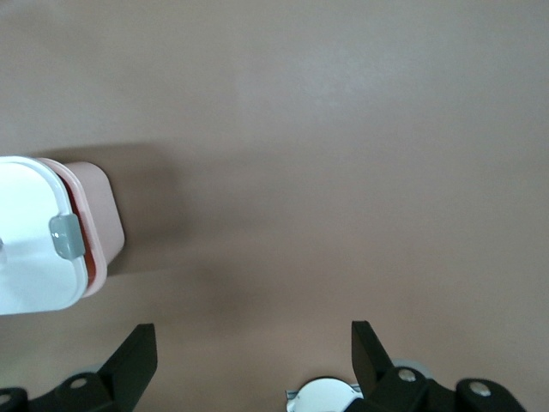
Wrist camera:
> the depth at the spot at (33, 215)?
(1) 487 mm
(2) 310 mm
1
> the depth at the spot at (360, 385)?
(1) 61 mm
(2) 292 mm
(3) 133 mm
3
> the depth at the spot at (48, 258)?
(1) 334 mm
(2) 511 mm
2
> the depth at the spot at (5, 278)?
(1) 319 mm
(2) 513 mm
2
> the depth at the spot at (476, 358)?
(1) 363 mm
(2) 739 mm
2
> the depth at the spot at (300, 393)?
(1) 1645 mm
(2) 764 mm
2
